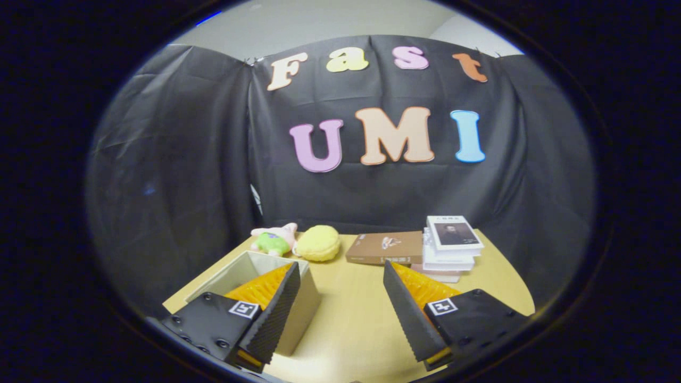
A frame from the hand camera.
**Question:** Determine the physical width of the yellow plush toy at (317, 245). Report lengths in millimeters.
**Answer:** Approximately 154 millimeters.

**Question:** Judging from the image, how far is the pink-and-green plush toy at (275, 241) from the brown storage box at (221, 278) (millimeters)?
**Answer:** About 317 millimeters, straight-line.

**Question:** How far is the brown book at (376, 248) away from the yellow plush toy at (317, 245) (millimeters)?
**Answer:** 207 millimeters

